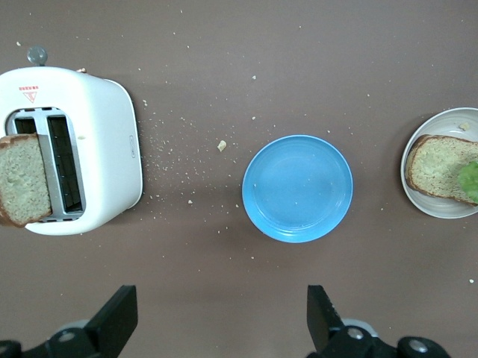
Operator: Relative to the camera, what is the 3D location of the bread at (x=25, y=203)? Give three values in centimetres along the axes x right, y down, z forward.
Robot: -26.0, 2.5, 34.5
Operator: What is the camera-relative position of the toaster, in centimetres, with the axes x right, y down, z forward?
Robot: -20.2, -8.6, 35.9
